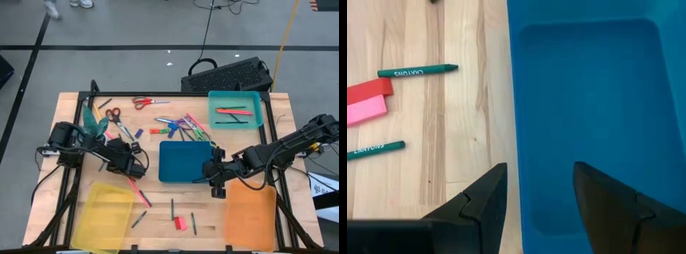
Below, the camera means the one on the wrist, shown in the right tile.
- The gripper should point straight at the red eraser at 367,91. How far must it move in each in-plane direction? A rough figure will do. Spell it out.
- One hundred seventy-two millimetres left, then eight millimetres up
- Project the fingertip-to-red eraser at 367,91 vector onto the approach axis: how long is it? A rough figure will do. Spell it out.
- One hundred fifty-three millimetres
